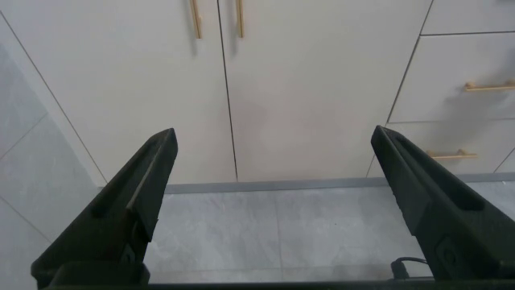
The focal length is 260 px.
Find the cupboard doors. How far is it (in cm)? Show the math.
Position in the image: (306, 80)
Endpoints: (228, 90), (397, 90)
Size in pixels = 397 - 228 = 169 px
Physical size ≈ 41.5 cm
Distance from the camera = focal length * physical size / size in pixels = 260 * 41.5 / 169 = 63.8 cm
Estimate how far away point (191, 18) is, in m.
0.51
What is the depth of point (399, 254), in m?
0.80
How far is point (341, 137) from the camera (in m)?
0.75
